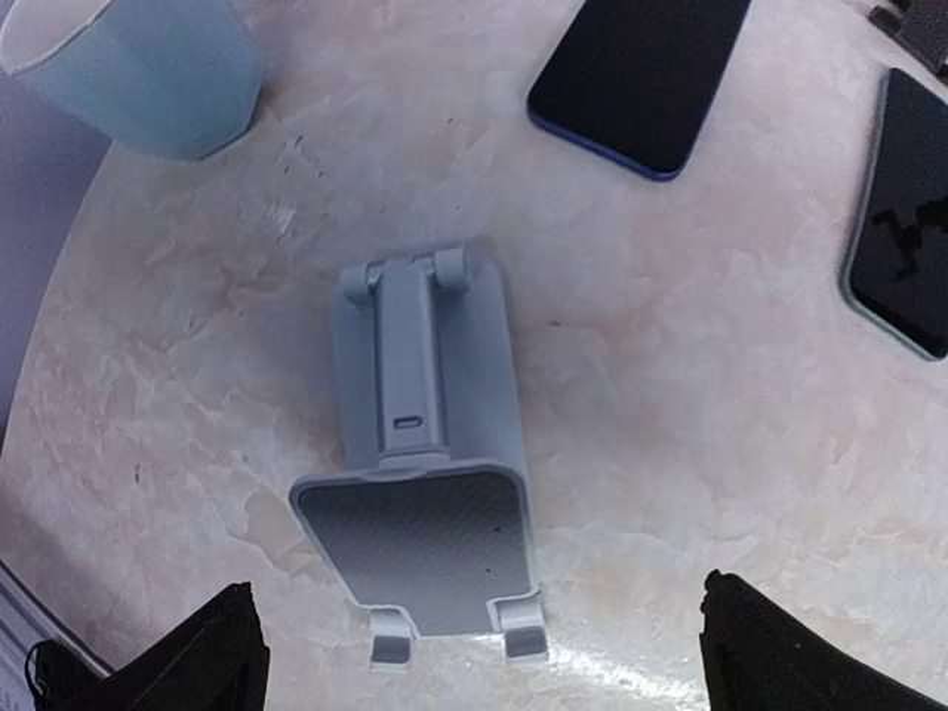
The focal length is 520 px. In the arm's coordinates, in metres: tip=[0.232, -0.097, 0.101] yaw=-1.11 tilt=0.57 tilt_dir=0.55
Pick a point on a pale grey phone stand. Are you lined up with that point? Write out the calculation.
Pale grey phone stand: at (425, 533)
Where the gripper would land: (491, 550)
Error right in the image ≈ -0.018 m
Error up in the image ≈ 0.006 m
Image right, in the arm's axes = (cos(yaw), sin(yaw)) = (cos(-1.11), sin(-1.11)) = (0.445, -0.896)
Image up, in the arm's axes = (-sin(yaw), cos(yaw)) = (0.896, 0.445)
Move = error right · image right + error up · image up = -0.018 · (0.445, -0.896) + 0.006 · (0.896, 0.445) = (-0.003, 0.019) m
Goal = tip + move = (0.232, -0.097) + (-0.003, 0.019) = (0.229, -0.078) m
Length of the move = √((-0.003)² + 0.019²) = 0.019 m
Lined up (within 0.02 m)? 0.019 < 0.02, so yes
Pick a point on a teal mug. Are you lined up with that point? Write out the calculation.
Teal mug: at (163, 74)
Where the gripper would land: (491, 550)
Error right in the image ≈ -0.112 m
Error up in the image ≈ 0.157 m
Image right, in the arm's axes = (cos(yaw), sin(yaw)) = (cos(-1.11), sin(-1.11)) = (0.445, -0.896)
Image up, in the arm's axes = (-sin(yaw), cos(yaw)) = (0.896, 0.445)
Move = error right · image right + error up · image up = -0.112 · (0.445, -0.896) + 0.157 · (0.896, 0.445) = (0.091, 0.170) m
Goal = tip + move = (0.232, -0.097) + (0.091, 0.170) = (0.323, 0.073) m
Length of the move = √(0.091² + 0.170²) = 0.193 m
Lined up (within 0.02 m)? 0.193 ≥ 0.02, so no
